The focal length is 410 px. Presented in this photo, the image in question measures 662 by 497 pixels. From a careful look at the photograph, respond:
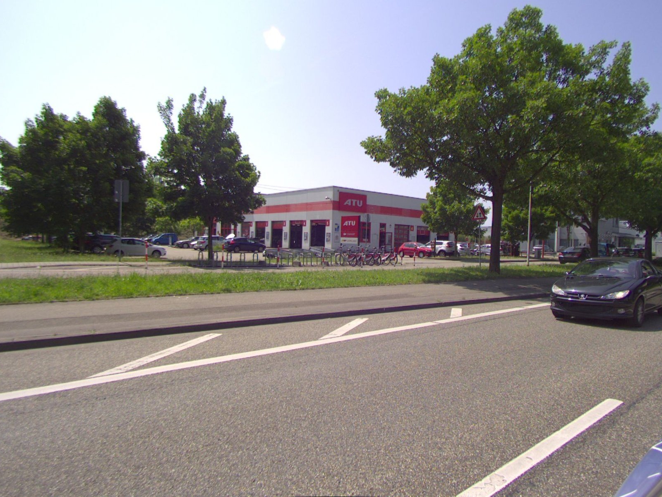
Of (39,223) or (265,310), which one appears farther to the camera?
(39,223)

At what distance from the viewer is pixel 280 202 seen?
5335 cm

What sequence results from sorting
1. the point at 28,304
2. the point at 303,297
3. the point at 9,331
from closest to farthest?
the point at 9,331 < the point at 28,304 < the point at 303,297

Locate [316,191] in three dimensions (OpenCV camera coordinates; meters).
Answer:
(-1.66, -6.27, 47.14)

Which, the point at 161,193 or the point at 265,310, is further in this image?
the point at 161,193

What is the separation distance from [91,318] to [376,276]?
9304 millimetres

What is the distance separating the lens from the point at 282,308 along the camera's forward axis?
29.6 ft

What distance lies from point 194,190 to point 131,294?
11058mm

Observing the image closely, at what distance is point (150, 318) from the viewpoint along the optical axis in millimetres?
7684

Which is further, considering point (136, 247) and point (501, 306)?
point (136, 247)

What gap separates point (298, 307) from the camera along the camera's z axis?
365 inches

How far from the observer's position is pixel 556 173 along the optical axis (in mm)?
19132

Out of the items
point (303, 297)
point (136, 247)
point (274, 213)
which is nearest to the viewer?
point (303, 297)

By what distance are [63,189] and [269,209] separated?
33342 millimetres

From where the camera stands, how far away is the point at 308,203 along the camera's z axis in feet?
159

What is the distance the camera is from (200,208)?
1977 cm

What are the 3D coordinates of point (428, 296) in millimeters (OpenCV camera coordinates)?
(2705, 1277, 11305)

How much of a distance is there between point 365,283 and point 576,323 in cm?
644

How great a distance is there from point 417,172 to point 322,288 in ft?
28.4

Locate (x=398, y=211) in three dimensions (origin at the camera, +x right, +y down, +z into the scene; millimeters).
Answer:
(8483, -4520, 51372)

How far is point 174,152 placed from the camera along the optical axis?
20147mm

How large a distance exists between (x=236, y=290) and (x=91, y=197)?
56.4 ft

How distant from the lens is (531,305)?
36.3ft
